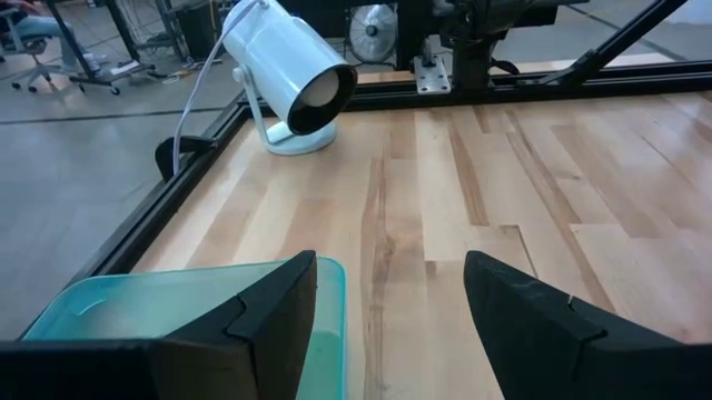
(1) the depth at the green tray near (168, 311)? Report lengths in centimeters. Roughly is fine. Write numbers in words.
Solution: Thirty centimetres.
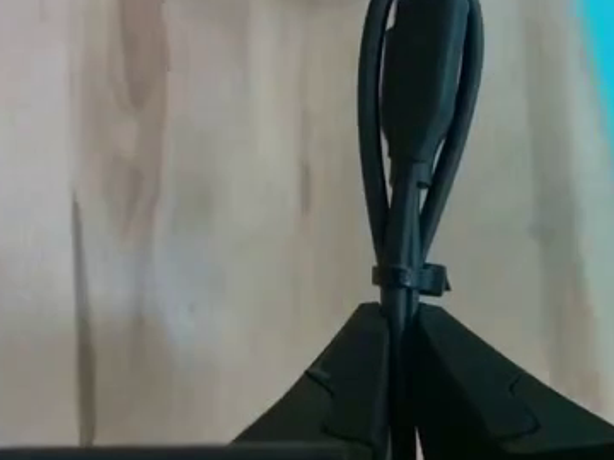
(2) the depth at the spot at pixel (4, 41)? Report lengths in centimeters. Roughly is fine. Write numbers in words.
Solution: Fourteen centimetres.
